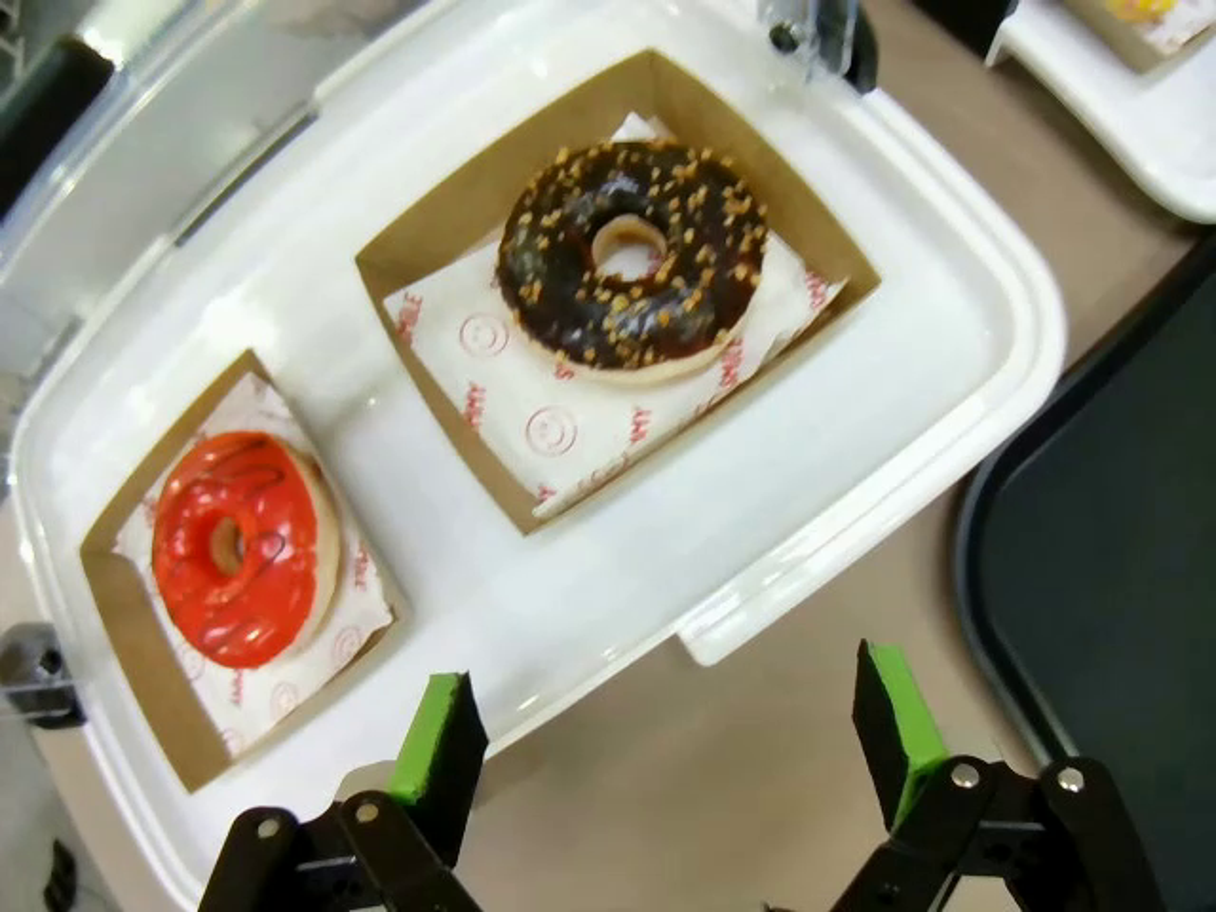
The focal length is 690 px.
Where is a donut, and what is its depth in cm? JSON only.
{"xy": [673, 198], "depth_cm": 21.9}
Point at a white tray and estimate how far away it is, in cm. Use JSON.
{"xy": [728, 527], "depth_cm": 23.6}
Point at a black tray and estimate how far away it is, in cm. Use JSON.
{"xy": [1087, 523], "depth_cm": 21.2}
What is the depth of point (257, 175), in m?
0.29
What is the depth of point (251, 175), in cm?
28.5
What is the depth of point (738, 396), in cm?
24.0
